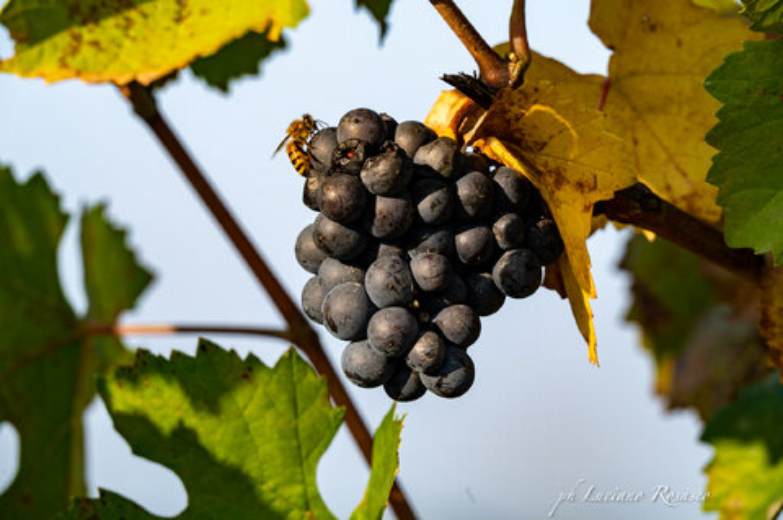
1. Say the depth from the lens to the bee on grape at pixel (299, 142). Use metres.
Looks like 0.379 m.
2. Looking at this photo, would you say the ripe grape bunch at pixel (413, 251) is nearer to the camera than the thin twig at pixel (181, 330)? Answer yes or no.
yes
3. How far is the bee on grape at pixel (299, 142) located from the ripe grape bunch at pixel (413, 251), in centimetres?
About 4.1 cm apart.
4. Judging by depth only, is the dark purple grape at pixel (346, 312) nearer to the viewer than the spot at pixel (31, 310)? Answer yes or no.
yes
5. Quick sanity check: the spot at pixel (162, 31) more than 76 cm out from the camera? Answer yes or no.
no
